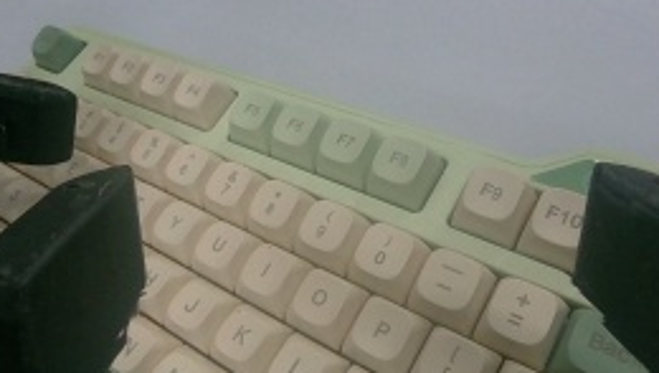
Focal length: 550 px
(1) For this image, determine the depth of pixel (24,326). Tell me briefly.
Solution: Estimated at 64 mm.
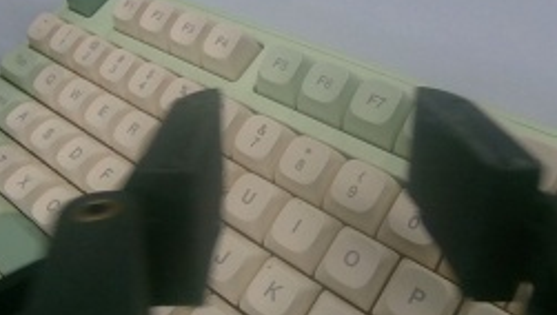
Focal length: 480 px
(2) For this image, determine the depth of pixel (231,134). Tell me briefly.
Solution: Estimated at 163 mm.
